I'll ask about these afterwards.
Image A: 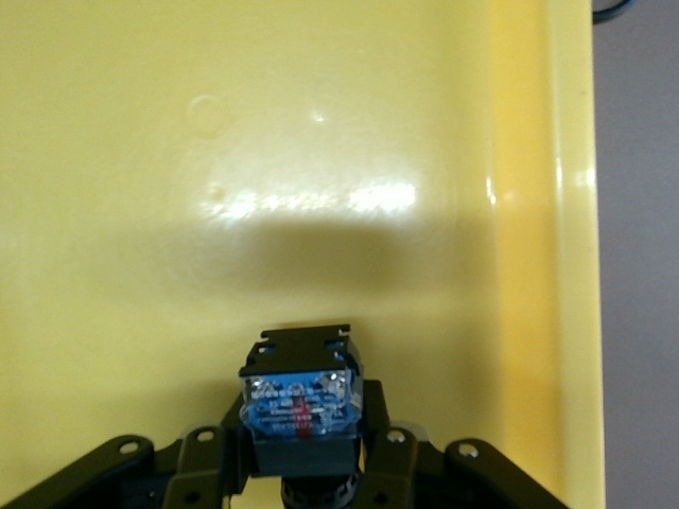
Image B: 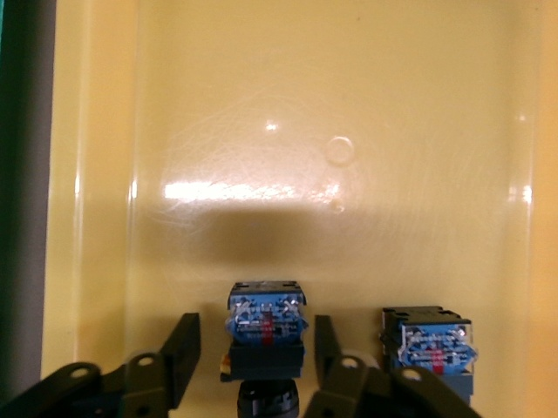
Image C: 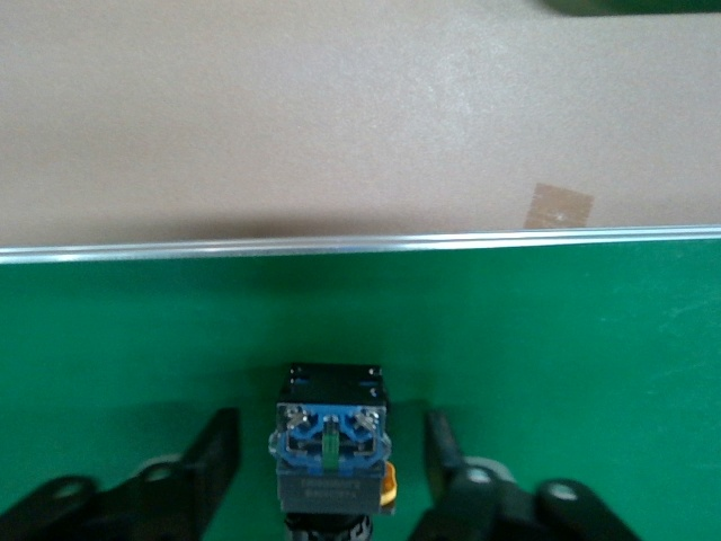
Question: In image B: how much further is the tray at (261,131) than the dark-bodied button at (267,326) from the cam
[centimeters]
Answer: 2.9 cm

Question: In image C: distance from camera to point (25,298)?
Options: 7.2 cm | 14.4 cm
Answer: 14.4 cm

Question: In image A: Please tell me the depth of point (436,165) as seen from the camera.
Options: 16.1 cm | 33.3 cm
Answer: 16.1 cm

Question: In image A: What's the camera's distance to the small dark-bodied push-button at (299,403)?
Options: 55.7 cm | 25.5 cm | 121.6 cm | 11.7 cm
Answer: 11.7 cm

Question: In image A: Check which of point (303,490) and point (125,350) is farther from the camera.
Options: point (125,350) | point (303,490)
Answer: point (125,350)

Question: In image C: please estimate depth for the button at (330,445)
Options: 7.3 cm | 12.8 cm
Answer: 12.8 cm

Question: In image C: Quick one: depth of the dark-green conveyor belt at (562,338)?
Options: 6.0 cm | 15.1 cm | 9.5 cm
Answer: 15.1 cm

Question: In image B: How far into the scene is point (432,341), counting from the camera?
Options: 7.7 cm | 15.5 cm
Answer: 15.5 cm

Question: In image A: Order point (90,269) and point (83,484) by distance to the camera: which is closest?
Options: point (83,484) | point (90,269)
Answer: point (83,484)

